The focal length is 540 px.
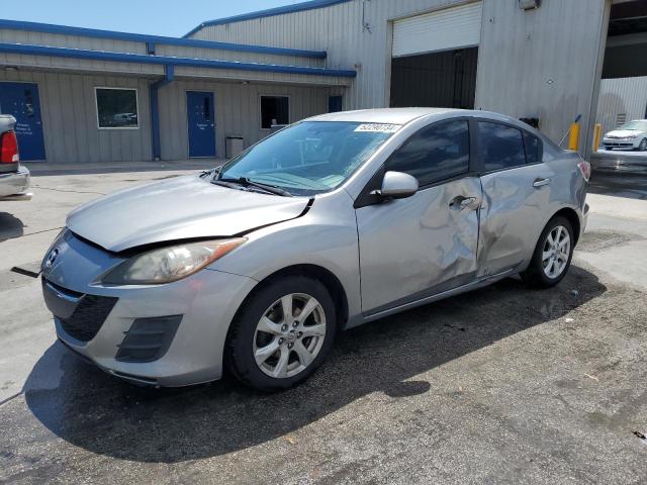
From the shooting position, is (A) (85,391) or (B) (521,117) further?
(B) (521,117)

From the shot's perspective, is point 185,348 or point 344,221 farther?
point 344,221

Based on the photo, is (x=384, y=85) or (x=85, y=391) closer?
(x=85, y=391)

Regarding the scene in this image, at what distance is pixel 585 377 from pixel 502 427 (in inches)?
36.2

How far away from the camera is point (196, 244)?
2.80 m

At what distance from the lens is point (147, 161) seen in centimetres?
1827

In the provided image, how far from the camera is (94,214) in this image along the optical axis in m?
3.39

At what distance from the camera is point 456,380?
10.9ft

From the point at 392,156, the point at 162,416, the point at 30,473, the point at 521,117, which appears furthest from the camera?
the point at 521,117

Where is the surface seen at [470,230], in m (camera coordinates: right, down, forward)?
(1.08, -0.09, 3.96)

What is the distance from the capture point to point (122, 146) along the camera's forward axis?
1788cm

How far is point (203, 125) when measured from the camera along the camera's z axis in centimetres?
1952

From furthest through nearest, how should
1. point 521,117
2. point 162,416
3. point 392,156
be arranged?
point 521,117, point 392,156, point 162,416

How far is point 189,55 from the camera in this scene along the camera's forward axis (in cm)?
1822

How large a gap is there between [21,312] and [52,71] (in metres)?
13.7

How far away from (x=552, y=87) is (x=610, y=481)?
43.9 feet

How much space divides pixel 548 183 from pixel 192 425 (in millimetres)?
3501

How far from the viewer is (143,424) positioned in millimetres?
2834

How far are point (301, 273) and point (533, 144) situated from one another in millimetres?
2711

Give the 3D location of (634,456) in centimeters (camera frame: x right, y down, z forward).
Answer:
(151, 104, 262)

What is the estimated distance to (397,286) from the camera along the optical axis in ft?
11.7

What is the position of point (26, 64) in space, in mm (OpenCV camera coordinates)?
(-7798, -4689, 14164)

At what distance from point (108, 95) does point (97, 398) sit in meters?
16.4
